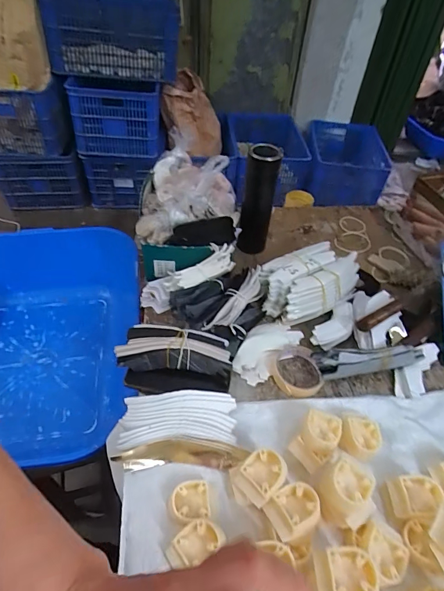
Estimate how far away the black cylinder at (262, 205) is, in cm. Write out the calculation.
Endpoints: (267, 144), (247, 254)
Real span ≈ 22.8 cm
Span in the image = sqrt((267 - 247)^2 + (254 - 144)^2) = 112 px
Focal length ≈ 360 px
Distance = focal length * real span / span in the image = 360 * 22.8 / 112 = 73.3 cm
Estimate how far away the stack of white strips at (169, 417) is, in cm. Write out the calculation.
Endpoints: (120, 424), (234, 418)
Real span ≈ 16.3 cm
Span in the image = sqrt((234 - 120)^2 + (424 - 418)^2) = 114 px
Distance = focal length * real span / span in the image = 360 * 16.3 / 114 = 51.5 cm
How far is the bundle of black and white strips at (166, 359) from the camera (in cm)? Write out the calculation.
Endpoints: (116, 357), (231, 363)
Real span ≈ 18.4 cm
Span in the image = sqrt((231 - 116)^2 + (363 - 357)^2) = 115 px
Distance = focal length * real span / span in the image = 360 * 18.4 / 115 = 57.6 cm
